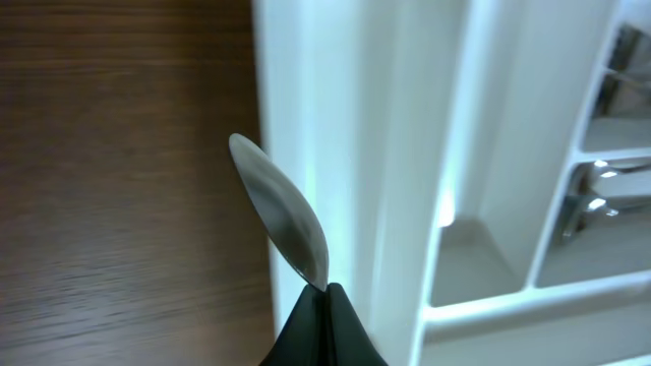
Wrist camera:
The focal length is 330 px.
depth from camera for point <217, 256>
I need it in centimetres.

Measured from the camera, point <217, 256> is 22 centimetres away.

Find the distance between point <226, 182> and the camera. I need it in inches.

The depth of point <226, 182> is 8 inches.

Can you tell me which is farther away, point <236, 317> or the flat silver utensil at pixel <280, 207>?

Looking at point <236, 317> and the flat silver utensil at pixel <280, 207>, the one further back is point <236, 317>.

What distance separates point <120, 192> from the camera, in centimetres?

From the lens, point <120, 192> is about 19 centimetres away.

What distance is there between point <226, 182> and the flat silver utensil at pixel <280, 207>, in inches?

Measured point to point, point <226, 182> and the flat silver utensil at pixel <280, 207> are 5 inches apart.

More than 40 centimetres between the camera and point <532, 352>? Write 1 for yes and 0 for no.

0

